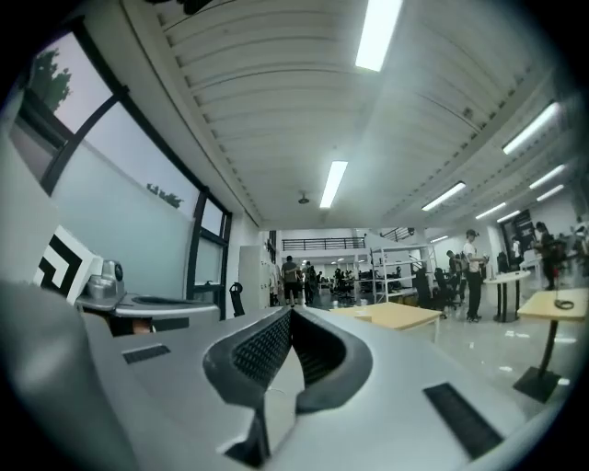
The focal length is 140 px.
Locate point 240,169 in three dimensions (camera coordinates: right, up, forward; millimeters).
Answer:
(-839, 1077, 1977)

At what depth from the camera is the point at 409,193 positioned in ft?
8.104

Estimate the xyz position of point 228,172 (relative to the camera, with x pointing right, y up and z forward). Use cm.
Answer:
(-98.0, 98.6, 186.0)

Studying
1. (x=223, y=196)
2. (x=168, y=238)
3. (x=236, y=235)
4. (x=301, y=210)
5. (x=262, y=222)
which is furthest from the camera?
(x=262, y=222)

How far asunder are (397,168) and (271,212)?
9.336 feet

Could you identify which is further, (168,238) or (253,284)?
(253,284)

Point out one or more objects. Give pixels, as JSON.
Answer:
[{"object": "table", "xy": [405, 316]}]

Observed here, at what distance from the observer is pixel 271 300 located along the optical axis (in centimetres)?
366.9

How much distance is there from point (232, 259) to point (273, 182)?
5.233 feet

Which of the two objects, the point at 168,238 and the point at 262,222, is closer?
the point at 168,238

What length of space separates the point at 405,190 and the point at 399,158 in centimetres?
107.7

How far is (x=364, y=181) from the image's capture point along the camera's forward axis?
226.9 cm

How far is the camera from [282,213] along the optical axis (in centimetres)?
356.1

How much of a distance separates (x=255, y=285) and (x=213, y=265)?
0.814m

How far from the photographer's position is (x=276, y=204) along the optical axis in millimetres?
3101

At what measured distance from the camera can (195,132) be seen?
3.485 feet

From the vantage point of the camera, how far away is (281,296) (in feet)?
14.535

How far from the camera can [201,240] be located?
6.214ft
